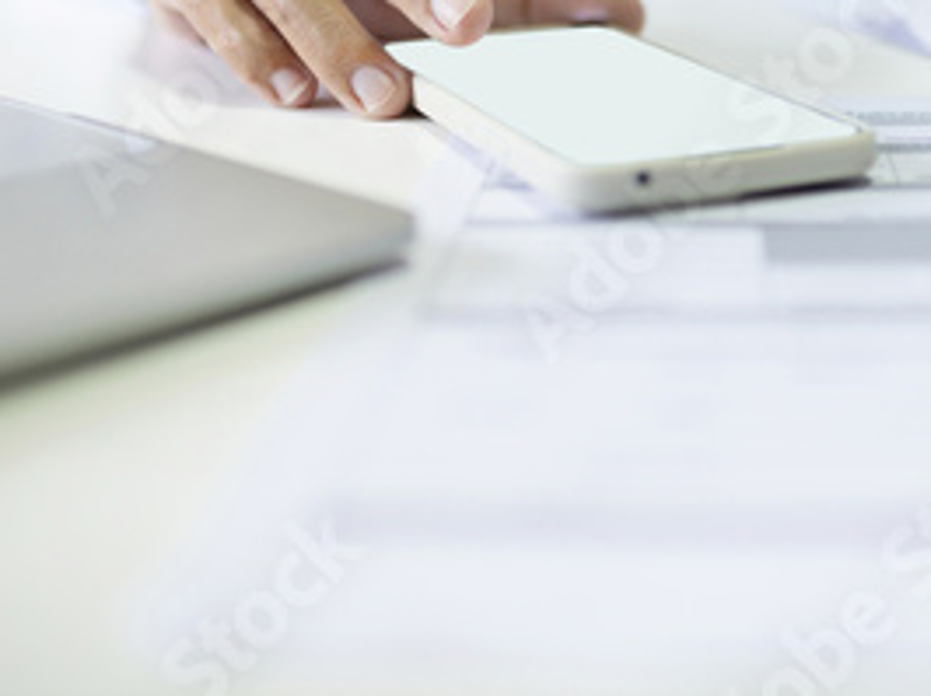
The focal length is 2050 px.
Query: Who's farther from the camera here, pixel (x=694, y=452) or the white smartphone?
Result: the white smartphone
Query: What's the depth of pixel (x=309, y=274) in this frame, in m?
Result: 0.437 m
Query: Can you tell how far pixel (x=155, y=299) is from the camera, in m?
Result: 0.415 m
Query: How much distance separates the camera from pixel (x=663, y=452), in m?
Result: 0.387 m
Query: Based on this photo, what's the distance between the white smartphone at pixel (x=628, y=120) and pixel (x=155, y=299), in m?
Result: 0.135 m
